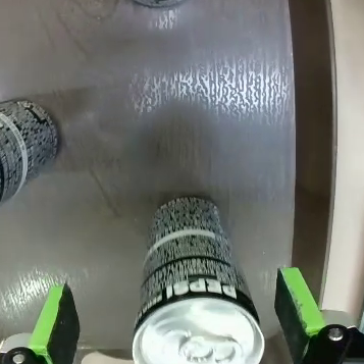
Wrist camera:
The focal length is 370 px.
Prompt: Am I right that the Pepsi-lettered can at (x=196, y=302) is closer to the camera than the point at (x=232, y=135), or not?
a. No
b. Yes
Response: b

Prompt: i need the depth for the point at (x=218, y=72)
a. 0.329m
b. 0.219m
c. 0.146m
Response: b

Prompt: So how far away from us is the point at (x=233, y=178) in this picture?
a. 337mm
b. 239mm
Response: b

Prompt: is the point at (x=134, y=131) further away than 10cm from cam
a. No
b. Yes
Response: b

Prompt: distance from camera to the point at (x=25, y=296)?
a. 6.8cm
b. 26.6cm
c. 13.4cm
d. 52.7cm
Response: b

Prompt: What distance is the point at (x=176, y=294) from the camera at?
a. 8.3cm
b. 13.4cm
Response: b

